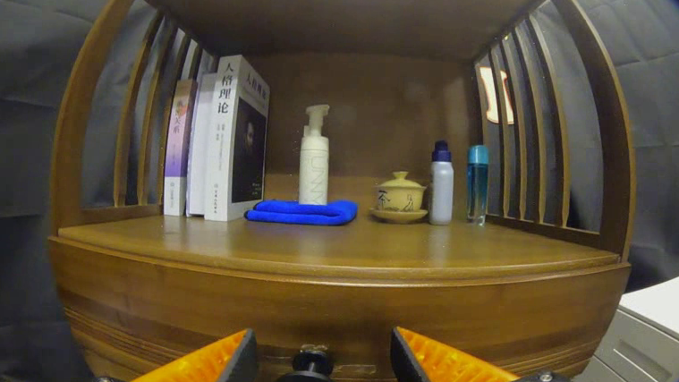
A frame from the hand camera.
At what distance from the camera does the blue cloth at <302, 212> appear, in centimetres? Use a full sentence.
The estimated depth of the blue cloth at <302, 212> from the camera is 37.7 centimeters.

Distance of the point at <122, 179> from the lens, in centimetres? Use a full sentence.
The distance between the camera and the point at <122, 179> comes out to 28.9 centimeters.

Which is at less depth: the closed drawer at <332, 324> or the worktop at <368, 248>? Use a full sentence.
Between the closed drawer at <332, 324> and the worktop at <368, 248>, the one that comes first in depth is the closed drawer.

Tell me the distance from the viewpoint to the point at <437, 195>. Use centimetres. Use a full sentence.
The distance between the camera and the point at <437, 195> comes out to 40.8 centimeters.

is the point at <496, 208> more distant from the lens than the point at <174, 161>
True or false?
true

